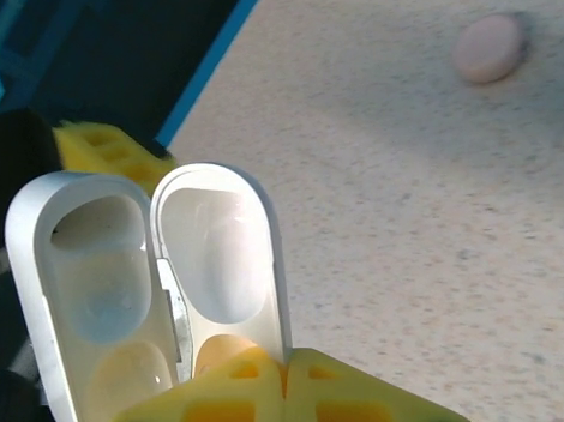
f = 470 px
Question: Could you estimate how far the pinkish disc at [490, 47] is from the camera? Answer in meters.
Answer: 0.314

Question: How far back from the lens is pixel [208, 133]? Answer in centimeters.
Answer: 58.2

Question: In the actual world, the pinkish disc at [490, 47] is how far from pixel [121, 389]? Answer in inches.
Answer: 12.3

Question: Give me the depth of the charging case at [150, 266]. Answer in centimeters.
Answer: 10.7

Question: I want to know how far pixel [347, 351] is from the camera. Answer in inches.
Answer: 12.8

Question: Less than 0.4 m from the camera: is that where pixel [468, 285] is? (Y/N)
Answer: Y

